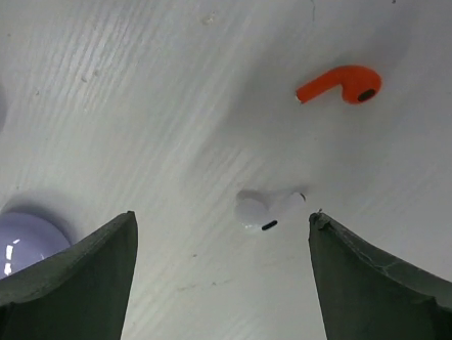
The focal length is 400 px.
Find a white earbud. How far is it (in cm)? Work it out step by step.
Pixel: (254, 214)
Endpoints: (235, 216), (292, 210)
Size in the image = √((292 − 235)² + (216 − 210)²) = 57 px
True size ≈ 2.7 cm
Depth = focal length × true size / size in the image = 400 × 2.7 / 57 = 18.9 cm
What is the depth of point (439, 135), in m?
0.17
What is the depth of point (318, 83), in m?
0.16
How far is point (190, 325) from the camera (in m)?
0.23
